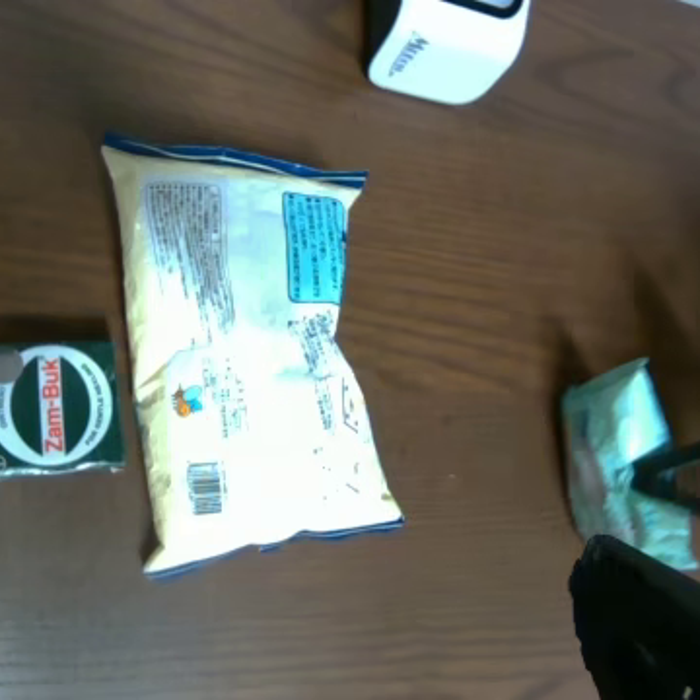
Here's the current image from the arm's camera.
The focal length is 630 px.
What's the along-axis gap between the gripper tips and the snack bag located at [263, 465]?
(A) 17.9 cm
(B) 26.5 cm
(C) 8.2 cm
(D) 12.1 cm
(A) 17.9 cm
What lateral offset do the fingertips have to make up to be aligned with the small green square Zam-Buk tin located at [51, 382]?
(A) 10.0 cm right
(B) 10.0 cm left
(B) 10.0 cm left
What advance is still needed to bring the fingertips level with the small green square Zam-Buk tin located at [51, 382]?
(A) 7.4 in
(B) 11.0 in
(A) 7.4 in
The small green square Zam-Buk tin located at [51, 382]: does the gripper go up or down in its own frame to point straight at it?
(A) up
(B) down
(B) down
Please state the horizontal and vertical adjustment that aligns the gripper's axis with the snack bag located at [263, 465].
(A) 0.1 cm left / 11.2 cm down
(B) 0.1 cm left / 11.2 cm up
(A) 0.1 cm left / 11.2 cm down
